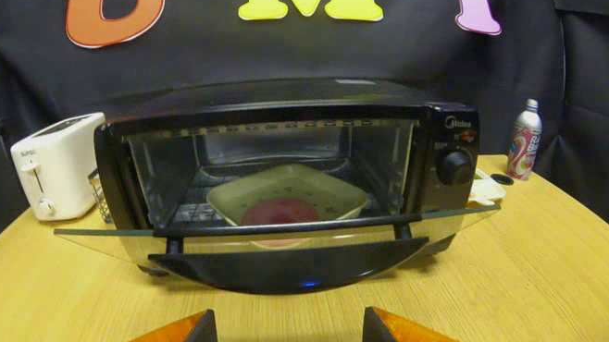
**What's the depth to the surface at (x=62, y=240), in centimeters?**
~31.3 cm

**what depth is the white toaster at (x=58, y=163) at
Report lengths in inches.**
~13.4 in

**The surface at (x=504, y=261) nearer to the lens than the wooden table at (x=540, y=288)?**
nope

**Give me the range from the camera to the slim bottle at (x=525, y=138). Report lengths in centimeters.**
~45.8 cm

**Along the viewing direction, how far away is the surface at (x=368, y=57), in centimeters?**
~63.7 cm

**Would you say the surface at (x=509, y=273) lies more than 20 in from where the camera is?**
nope

